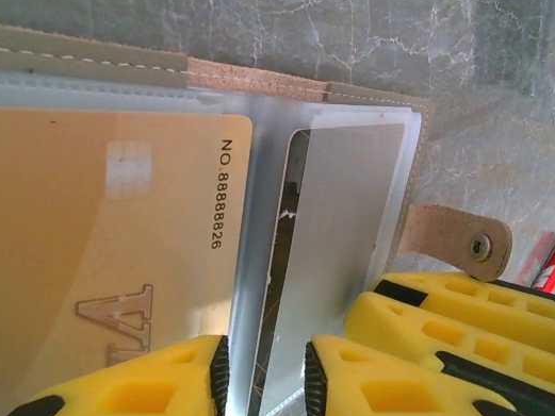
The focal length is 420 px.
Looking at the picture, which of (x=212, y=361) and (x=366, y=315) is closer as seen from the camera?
(x=212, y=361)

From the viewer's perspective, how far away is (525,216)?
29.4cm

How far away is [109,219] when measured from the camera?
0.244ft

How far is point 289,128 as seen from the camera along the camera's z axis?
9.2cm

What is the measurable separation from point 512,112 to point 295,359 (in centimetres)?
17.2

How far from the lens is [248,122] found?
0.090 m

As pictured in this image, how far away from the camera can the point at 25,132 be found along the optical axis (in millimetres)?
61

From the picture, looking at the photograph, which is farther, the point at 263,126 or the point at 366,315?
the point at 366,315

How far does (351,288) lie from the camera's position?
14.1 cm

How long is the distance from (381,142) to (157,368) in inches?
3.31

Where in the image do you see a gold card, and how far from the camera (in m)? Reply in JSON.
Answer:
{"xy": [75, 262], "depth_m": 0.072}

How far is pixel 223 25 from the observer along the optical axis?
0.087 metres

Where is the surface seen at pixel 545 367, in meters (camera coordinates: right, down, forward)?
(0.068, 0.040, 0.109)

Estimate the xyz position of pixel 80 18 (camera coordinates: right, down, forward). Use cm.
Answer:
(-3.3, -3.2, 6.8)

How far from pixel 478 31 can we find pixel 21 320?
178mm

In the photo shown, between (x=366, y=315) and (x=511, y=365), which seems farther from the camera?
(x=366, y=315)

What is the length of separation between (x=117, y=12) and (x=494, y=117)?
0.608ft

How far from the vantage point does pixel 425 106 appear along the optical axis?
0.507 ft
